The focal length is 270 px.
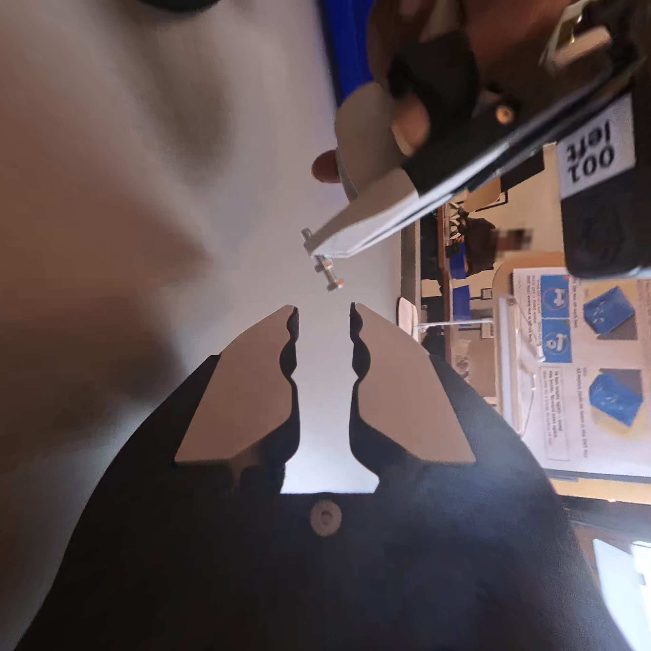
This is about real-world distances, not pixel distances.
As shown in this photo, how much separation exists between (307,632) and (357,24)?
375 millimetres

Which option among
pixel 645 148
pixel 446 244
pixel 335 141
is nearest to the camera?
pixel 645 148

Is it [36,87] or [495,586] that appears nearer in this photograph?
[495,586]

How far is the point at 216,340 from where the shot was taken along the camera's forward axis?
0.136 metres

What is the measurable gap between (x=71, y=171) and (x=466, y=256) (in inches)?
101.94

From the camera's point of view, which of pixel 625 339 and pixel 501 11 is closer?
pixel 501 11

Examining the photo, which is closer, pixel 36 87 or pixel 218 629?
pixel 218 629

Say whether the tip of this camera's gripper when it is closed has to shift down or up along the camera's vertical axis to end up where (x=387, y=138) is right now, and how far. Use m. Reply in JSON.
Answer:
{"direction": "up", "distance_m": 0.073}

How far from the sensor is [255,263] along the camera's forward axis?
163 mm

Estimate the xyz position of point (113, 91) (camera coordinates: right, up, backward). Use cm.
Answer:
(-7.8, 8.6, -10.0)

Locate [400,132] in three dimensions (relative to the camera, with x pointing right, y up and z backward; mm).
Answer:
(30, 77, -108)

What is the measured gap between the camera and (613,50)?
104 mm

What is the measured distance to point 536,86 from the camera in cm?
9.6

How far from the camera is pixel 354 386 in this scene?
28.7 centimetres

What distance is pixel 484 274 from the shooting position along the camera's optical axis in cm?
329.7

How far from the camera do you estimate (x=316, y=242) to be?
0.134 meters

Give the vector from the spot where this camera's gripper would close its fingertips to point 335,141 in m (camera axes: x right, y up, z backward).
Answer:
(0.010, 0.171, -0.121)

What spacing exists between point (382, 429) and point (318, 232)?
9.7 cm

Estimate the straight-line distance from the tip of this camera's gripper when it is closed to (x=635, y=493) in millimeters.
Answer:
509

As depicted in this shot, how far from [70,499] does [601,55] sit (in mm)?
230

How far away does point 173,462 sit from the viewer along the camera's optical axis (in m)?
0.062

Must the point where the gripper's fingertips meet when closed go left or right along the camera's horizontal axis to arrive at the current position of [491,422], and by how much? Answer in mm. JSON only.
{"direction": "right", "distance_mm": 44}

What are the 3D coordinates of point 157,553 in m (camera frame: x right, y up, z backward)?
(-0.028, -0.038, -0.045)

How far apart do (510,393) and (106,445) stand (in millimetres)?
445

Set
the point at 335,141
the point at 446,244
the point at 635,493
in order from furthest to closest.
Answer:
the point at 446,244, the point at 635,493, the point at 335,141

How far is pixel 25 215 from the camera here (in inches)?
3.11

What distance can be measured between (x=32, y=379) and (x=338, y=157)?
6.13 inches
